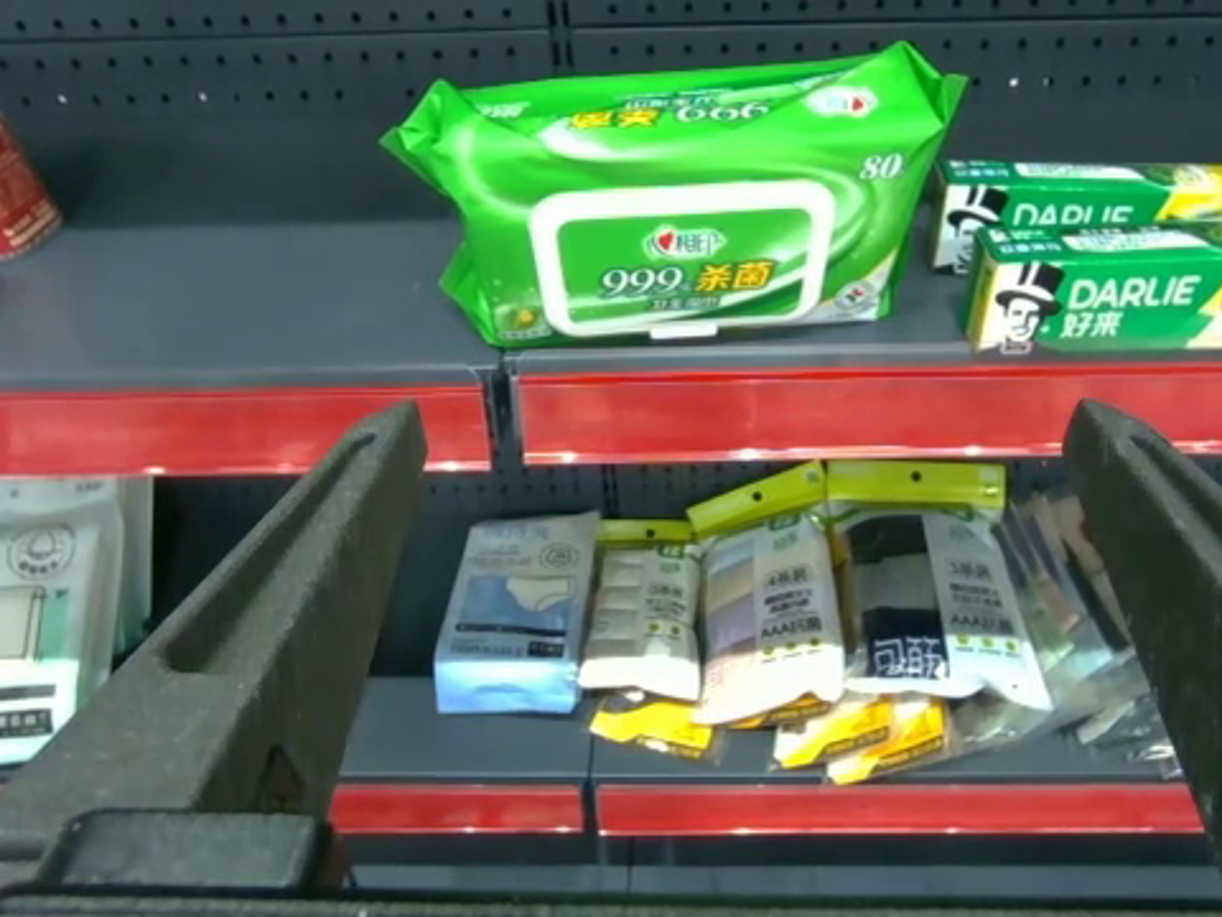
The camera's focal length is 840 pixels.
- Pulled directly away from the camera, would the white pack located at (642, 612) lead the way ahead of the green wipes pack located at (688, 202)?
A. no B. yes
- B. yes
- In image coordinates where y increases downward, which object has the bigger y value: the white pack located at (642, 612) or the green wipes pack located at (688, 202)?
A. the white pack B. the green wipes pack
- A. the white pack
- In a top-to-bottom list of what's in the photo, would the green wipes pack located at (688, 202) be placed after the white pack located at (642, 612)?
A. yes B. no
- B. no
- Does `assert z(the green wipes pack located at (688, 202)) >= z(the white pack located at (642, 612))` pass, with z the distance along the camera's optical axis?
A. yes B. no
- B. no
